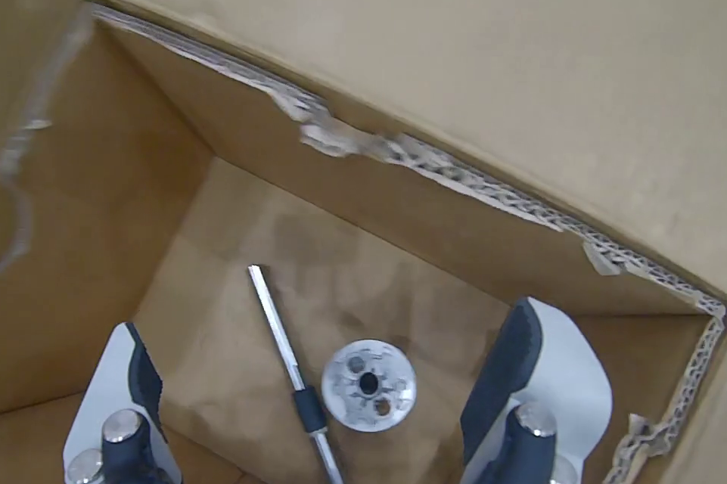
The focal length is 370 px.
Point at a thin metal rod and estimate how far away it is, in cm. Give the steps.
Position in the image: (256, 274)
Opposite edges: (252, 264), (300, 389)
Apparent size = √((300 − 252)² + (389 − 264)²) = 134 px
True size ≈ 10.4 cm
Distance = focal length × true size / apparent size = 370 × 10.4 / 134 = 28.7 cm
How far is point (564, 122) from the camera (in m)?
0.139
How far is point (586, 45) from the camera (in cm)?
13.6
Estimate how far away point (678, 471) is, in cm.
13.7
